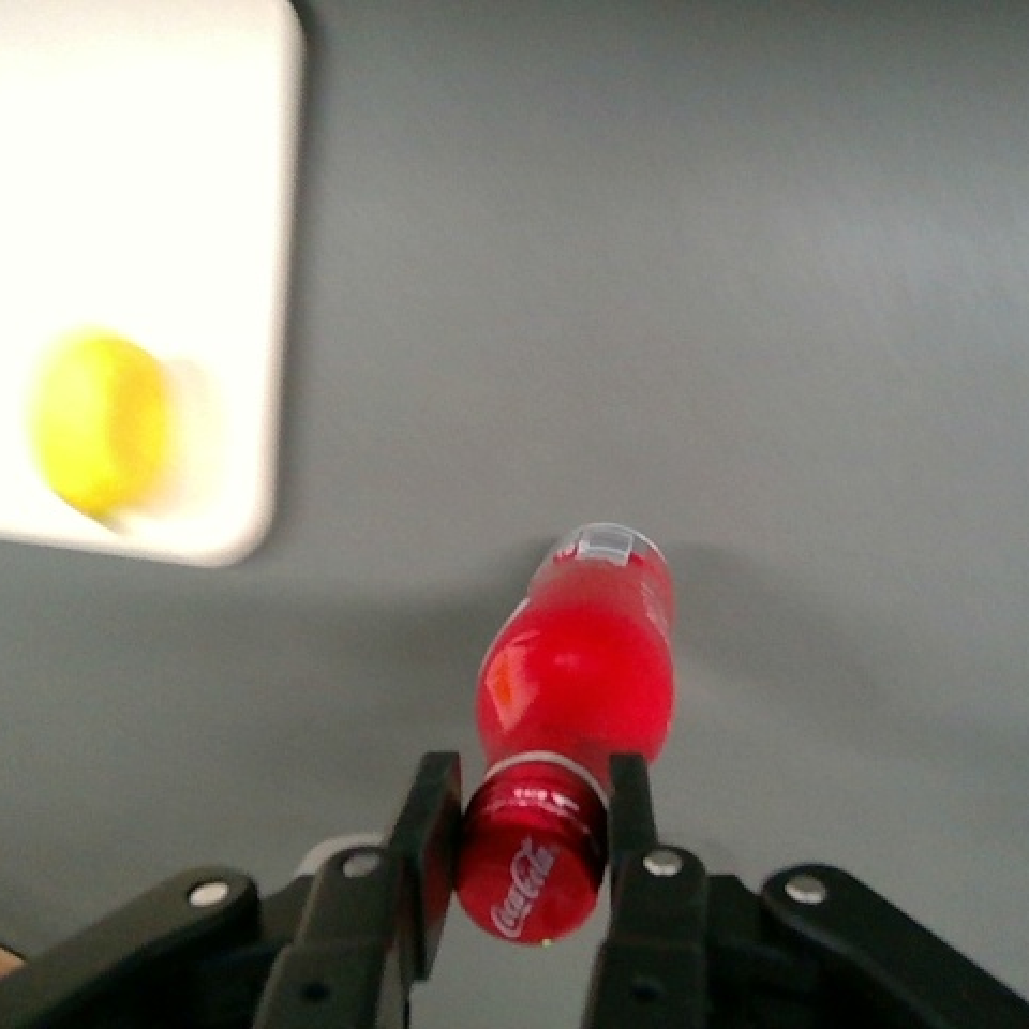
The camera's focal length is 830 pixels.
Prompt: Guess the length of the yellow lemon @ x=97, y=425. Answer in inches.
Response: 3.1 inches

Prompt: From where the camera stands, is the small red coke bottle @ x=575, y=689 or the cream-beige tray @ x=200, y=256 closer?
Response: the small red coke bottle

